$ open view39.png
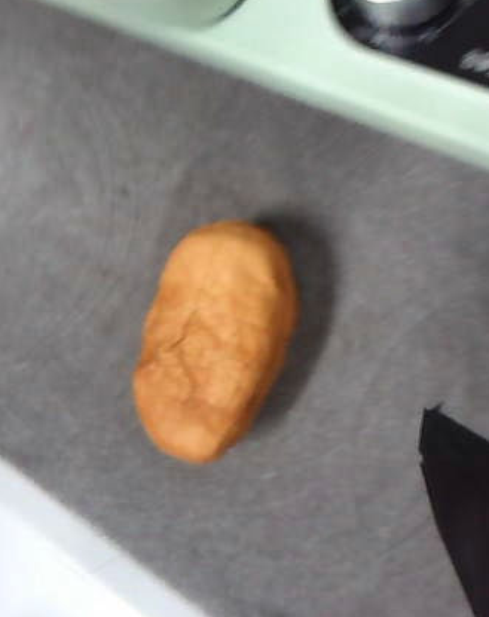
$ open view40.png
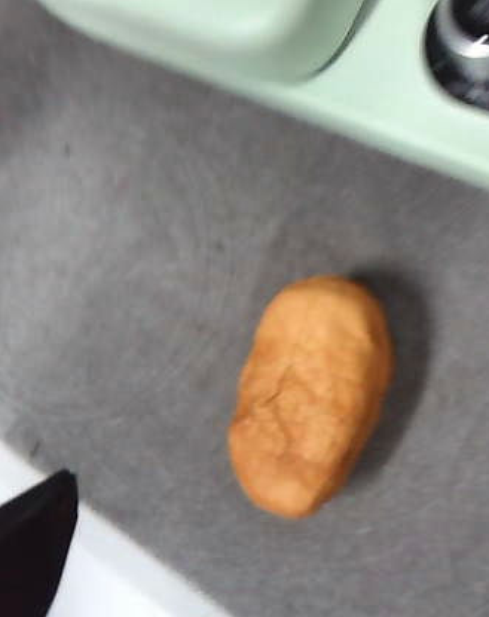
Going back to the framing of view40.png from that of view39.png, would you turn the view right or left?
left

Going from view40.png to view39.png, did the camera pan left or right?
right

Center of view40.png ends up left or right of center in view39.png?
left

